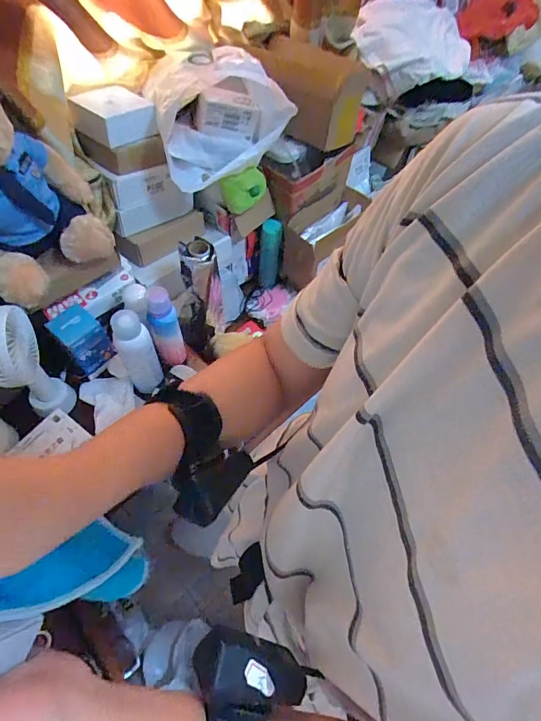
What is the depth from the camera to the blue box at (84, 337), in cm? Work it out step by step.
Edges: (61, 312), (105, 368)
Physical size across the line of sight: about 10.9 cm
Size in pixels = sqrt((105 - 61)^2 + (368 - 312)^2) = 71 px
Focal length: about 410 px
Depth = focal length * physical size / size in pixels = 410 * 10.9 / 71 = 62.9 cm
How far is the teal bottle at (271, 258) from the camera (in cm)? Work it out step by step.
Edges: (272, 218), (267, 289)
Physical size across the line of sight: about 16.5 cm
Size in pixels = sqrt((272 - 267)^2 + (289 - 218)^2) = 71 px
Depth = focal length * physical size / size in pixels = 410 * 16.5 / 71 = 95.3 cm
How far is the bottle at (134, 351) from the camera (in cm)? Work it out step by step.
Edges: (117, 311), (153, 392)
Physical size across the line of sight: about 12.9 cm
Size in pixels = sqrt((153 - 117)^2 + (392 - 311)^2) = 89 px
Depth = focal length * physical size / size in pixels = 410 * 12.9 / 89 = 59.4 cm
